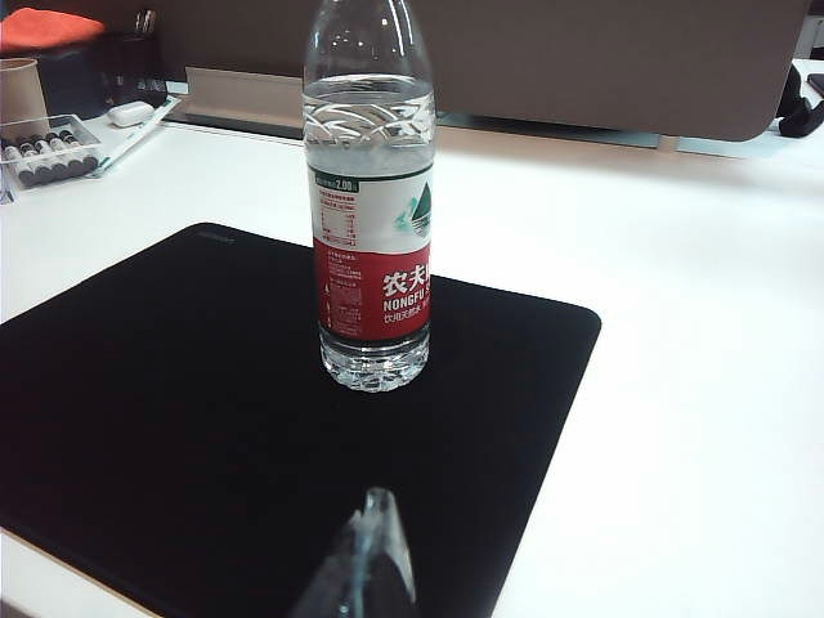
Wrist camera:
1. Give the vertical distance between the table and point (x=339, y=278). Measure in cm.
7.5
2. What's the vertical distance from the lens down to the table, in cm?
22.2
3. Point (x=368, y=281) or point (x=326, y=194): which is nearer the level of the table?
point (x=368, y=281)
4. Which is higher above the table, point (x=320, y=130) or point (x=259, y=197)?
point (x=320, y=130)
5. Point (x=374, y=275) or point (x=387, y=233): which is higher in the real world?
point (x=387, y=233)
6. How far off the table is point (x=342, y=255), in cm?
8.8
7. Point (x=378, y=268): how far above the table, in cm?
8.2
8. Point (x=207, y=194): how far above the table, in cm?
0.0
